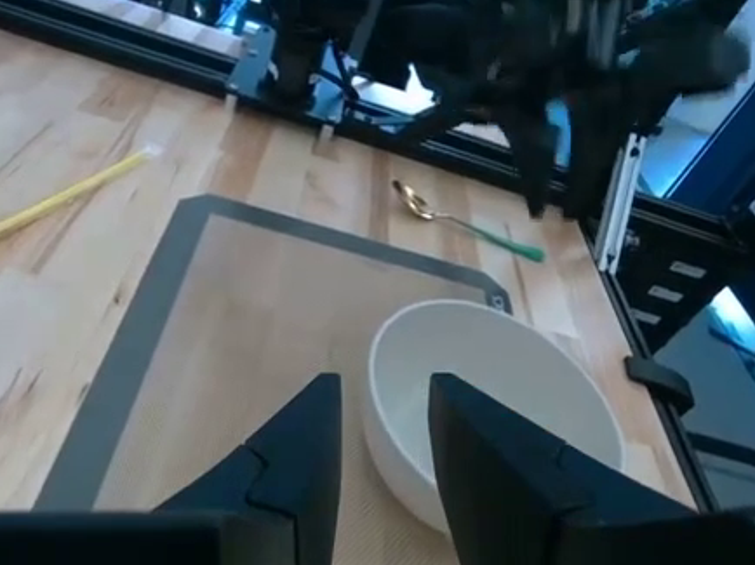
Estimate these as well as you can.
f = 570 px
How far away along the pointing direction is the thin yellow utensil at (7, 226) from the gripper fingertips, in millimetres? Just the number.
293
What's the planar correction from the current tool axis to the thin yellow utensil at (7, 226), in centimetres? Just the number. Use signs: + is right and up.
-24.5, -2.7
